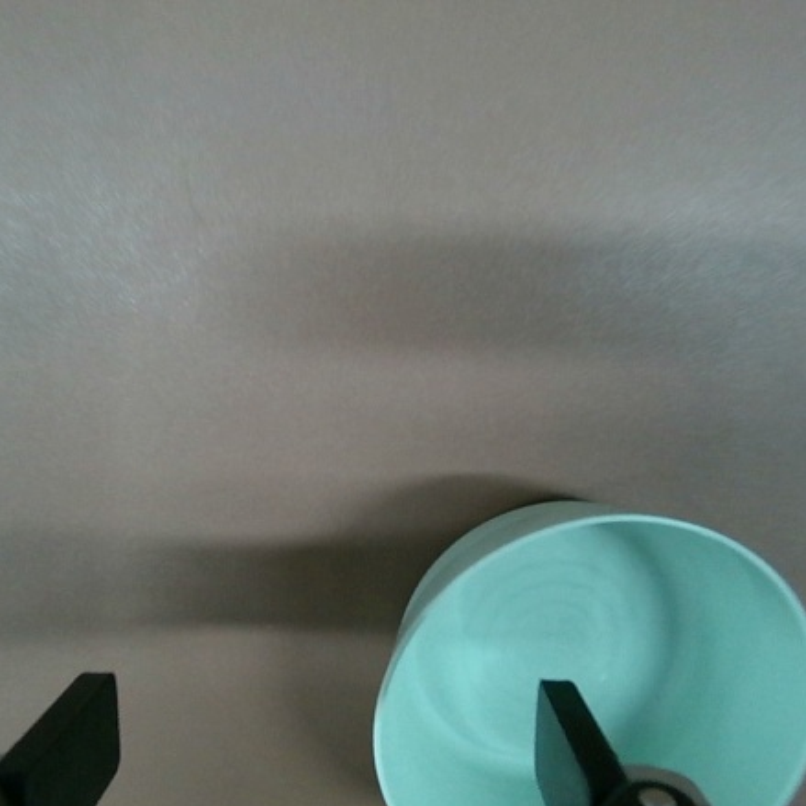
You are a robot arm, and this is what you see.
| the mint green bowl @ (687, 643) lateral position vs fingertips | Right by 0.110 m |
